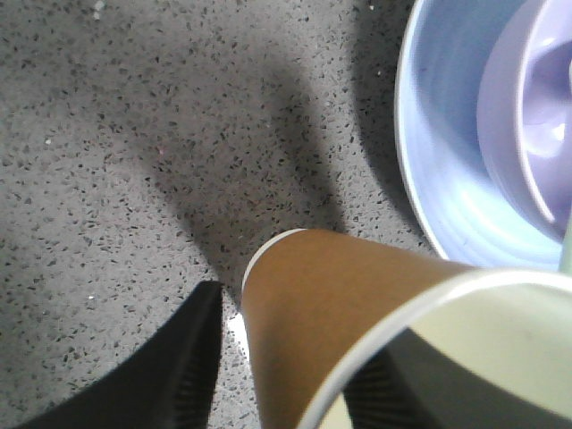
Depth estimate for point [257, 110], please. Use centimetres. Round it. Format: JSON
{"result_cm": 20}
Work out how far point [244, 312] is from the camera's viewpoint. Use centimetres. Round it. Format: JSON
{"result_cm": 18}
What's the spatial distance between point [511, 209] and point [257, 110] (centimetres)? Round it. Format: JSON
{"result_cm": 14}
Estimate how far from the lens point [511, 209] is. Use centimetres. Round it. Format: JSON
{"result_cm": 23}
